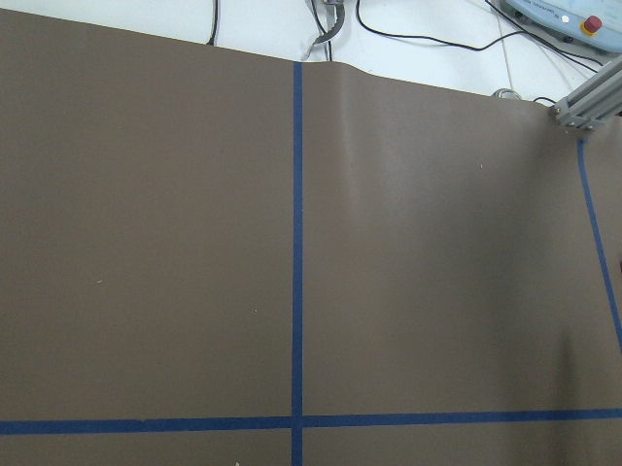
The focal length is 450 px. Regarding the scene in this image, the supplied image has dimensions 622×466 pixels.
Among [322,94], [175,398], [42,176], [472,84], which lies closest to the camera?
[175,398]

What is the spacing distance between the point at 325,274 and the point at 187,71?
0.884ft

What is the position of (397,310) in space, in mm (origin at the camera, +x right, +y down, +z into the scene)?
(90, 79, 472)

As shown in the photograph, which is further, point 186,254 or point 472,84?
point 472,84

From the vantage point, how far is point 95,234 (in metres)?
0.42

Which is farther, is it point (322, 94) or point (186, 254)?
point (322, 94)

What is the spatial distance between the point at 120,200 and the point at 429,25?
61.2cm

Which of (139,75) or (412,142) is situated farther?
(412,142)

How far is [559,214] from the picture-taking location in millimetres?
574

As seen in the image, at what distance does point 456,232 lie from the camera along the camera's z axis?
20.59 inches

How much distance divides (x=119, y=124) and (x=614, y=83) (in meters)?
0.57

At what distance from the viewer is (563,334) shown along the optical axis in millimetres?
517

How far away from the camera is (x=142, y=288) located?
0.41 metres

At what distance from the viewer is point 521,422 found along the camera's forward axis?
46.9cm

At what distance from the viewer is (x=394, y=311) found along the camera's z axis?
0.47 m

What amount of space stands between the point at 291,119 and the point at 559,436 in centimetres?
44.9

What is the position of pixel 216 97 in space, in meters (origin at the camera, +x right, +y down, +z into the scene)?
(-0.104, -0.151, 0.495)

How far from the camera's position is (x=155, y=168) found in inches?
17.75

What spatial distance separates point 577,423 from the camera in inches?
19.13

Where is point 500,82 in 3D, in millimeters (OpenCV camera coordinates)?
(326, -264, 777)

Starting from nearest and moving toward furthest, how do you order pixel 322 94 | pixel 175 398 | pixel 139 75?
pixel 175 398 → pixel 139 75 → pixel 322 94

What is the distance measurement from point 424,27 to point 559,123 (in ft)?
0.96

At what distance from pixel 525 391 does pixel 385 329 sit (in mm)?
170
